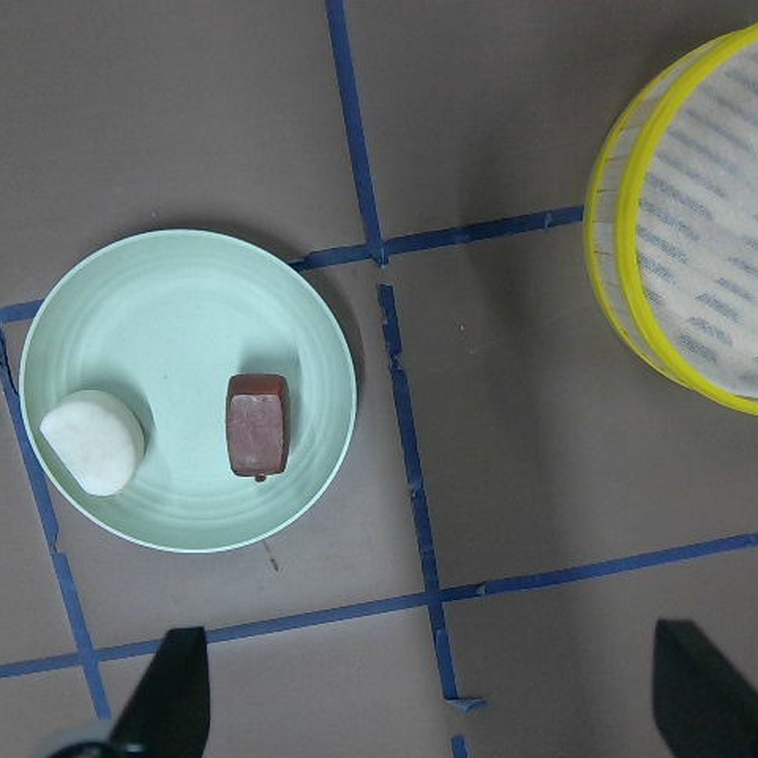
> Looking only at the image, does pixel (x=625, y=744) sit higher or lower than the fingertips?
In the image, pixel (x=625, y=744) appears lower than the fingertips.
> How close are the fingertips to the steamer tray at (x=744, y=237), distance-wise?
0.355 metres away.
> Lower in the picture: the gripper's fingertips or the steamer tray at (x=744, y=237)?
In the picture, the gripper's fingertips appear lower than the steamer tray at (x=744, y=237).
